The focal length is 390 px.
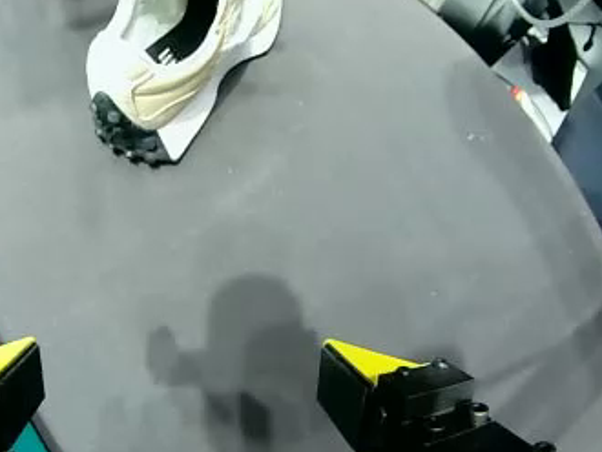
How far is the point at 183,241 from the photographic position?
11.68 inches

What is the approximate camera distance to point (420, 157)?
0.363 metres

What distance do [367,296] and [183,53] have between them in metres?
0.260

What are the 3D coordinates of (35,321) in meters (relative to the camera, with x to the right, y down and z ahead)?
(-0.209, 0.082, 0.251)

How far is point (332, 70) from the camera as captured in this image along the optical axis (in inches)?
14.71

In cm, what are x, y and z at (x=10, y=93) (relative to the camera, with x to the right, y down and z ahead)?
(-29.3, -13.9, 29.8)

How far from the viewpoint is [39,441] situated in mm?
217

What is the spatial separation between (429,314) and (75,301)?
11.68 inches

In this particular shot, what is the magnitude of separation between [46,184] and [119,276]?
0.362 ft

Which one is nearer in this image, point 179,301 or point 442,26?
point 179,301

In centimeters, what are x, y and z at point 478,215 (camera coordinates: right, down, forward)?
(18.1, -0.8, 36.0)

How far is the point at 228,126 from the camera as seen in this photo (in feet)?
1.090

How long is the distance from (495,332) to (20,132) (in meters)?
0.497

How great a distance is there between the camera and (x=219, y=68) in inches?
12.20

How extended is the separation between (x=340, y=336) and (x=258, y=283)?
0.260 feet

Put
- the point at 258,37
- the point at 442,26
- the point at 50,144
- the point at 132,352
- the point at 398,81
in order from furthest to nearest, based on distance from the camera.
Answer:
the point at 442,26 → the point at 398,81 → the point at 258,37 → the point at 50,144 → the point at 132,352

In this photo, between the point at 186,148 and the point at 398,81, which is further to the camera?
the point at 398,81

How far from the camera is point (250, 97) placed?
345mm

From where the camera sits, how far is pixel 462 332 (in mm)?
324

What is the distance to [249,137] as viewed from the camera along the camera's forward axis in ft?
1.092

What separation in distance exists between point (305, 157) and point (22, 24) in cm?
37.2

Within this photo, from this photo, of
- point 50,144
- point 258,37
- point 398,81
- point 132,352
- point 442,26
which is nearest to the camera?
point 132,352
